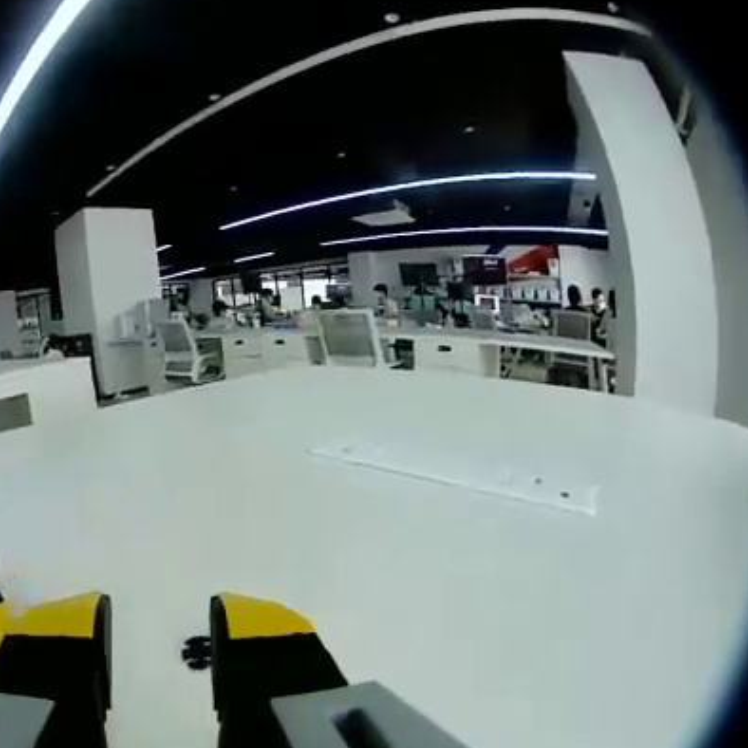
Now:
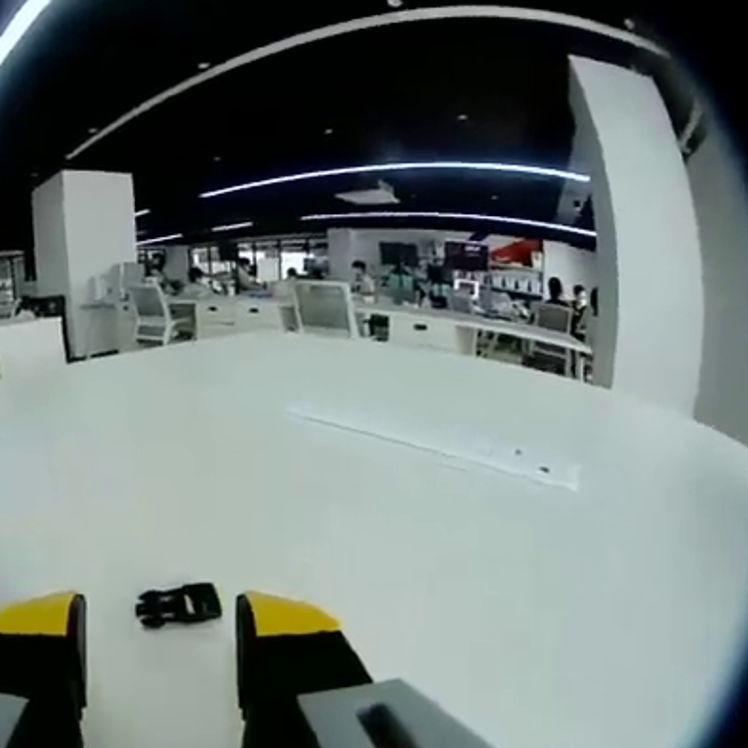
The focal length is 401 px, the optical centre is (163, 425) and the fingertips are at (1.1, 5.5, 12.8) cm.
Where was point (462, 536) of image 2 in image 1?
[480, 568]
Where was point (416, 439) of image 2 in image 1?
[437, 473]
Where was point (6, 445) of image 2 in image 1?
[45, 494]
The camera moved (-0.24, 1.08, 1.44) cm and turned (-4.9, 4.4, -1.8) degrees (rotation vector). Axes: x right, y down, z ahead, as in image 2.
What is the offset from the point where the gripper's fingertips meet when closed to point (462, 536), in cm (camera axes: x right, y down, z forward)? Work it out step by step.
In image 1: (480, 568)
Lens distortion: too large to triangulate
Estimated depth ≈ 16.6 cm
Right of the camera ≈ 16.2 cm
Down from the camera ≈ 6.0 cm
Offset = (right, down, depth) - fingertips = (16.2, 6.0, 16.6) - (1.1, 5.5, 12.8) = (15.1, 0.5, 3.8) cm
Is that point where the fingertips would close? no
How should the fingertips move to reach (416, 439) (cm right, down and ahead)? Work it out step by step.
In image 1: (437, 473)
Lens distortion: too large to triangulate
Estimated depth ≈ 29.2 cm
Right of the camera ≈ 21.6 cm
Down from the camera ≈ 1.2 cm
Offset = (right, down, depth) - fingertips = (21.6, 1.2, 29.2) - (1.1, 5.5, 12.8) = (20.5, -4.3, 16.4) cm
Is that point where the fingertips would close? no
